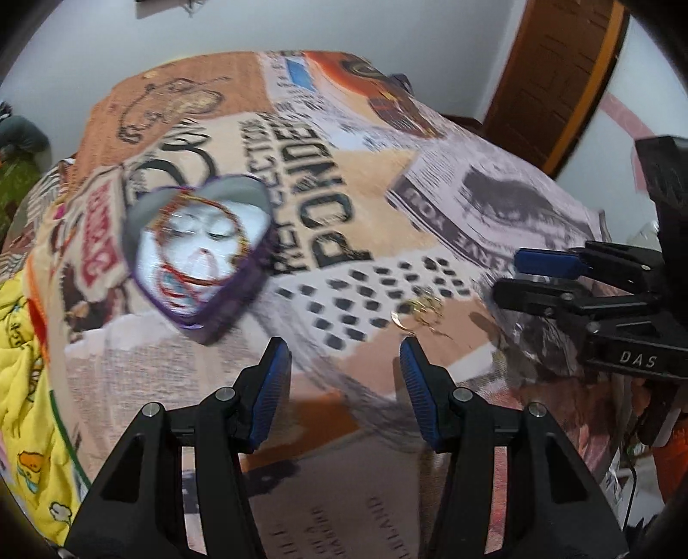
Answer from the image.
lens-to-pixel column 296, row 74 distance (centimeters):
46.4
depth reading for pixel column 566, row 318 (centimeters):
9.3
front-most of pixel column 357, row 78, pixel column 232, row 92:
pixel column 232, row 92
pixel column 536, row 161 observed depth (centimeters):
134.6
